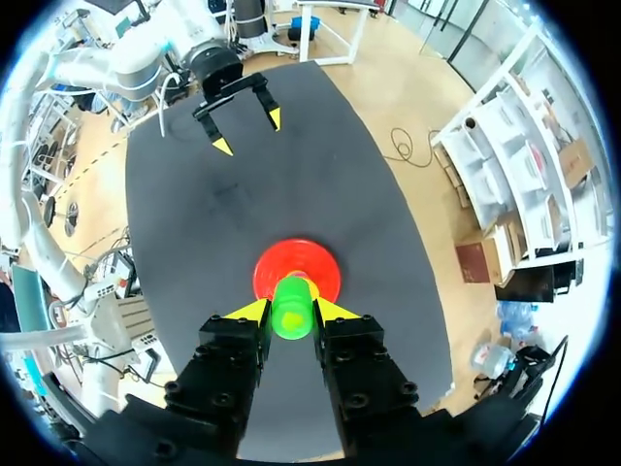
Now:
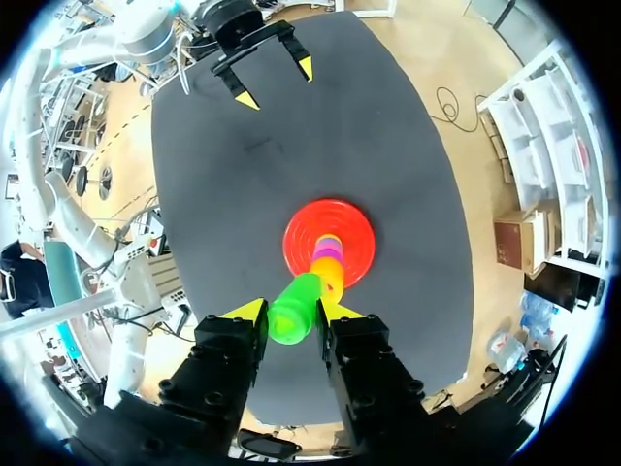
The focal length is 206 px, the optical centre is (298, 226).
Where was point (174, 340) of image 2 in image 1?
[145, 386]
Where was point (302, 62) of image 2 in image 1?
[272, 113]
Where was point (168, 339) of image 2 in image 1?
[138, 385]
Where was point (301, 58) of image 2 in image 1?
[271, 109]
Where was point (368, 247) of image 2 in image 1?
[334, 280]
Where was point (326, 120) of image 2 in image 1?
[290, 167]
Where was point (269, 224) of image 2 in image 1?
[239, 265]
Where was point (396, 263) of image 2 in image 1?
[362, 293]
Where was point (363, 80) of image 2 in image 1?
[324, 128]
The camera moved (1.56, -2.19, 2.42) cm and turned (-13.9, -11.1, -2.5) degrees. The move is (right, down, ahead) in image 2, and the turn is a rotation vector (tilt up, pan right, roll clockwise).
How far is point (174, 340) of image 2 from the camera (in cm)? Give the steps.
In image 1: (145, 386)
Lens distortion: too large to triangulate
Estimated depth ≈ 134.7 cm
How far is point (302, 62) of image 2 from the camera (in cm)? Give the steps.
In image 1: (272, 113)
Lens distortion: too large to triangulate
Estimated depth ≈ 22.4 cm
